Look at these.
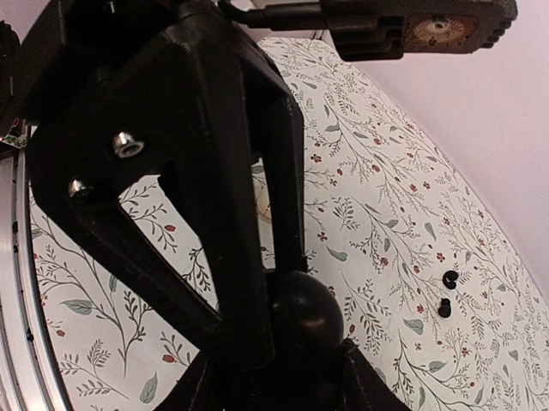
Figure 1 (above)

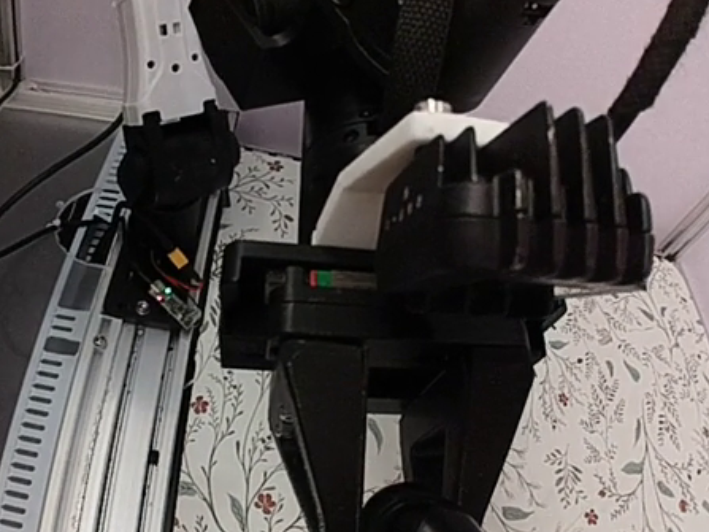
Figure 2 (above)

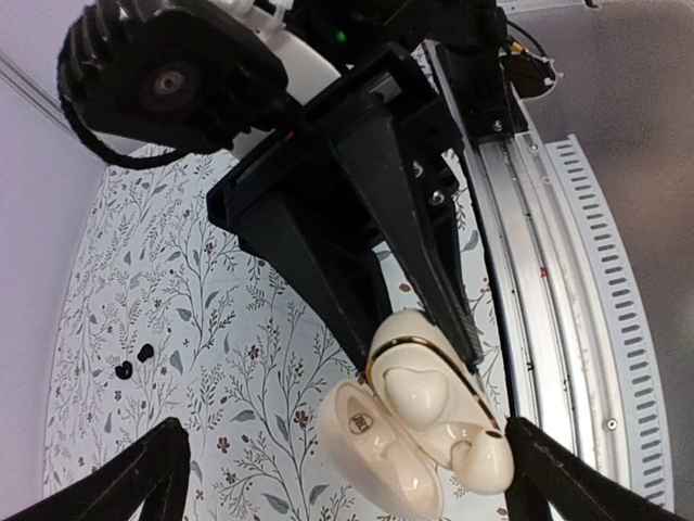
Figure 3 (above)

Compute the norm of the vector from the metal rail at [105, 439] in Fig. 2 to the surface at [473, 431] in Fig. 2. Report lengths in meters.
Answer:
0.322 m.
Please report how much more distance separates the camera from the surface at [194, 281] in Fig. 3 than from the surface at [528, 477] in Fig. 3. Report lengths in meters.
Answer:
0.366 m.
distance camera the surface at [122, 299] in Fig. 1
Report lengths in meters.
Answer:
0.235 m.
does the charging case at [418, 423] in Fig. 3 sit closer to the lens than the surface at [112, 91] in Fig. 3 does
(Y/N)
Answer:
N.
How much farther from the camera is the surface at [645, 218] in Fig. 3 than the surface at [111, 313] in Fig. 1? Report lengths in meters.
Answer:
0.047 m.
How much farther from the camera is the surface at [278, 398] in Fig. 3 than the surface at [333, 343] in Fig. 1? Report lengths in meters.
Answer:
0.261 m.
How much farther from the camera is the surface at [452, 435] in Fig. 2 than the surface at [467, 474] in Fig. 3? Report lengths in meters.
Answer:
0.053 m.
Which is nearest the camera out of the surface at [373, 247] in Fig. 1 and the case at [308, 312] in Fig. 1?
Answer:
The case at [308, 312] in Fig. 1.
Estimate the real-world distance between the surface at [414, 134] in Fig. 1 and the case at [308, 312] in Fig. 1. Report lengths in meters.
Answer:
0.587 m.
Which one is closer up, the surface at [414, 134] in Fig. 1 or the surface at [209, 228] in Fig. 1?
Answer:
The surface at [209, 228] in Fig. 1.
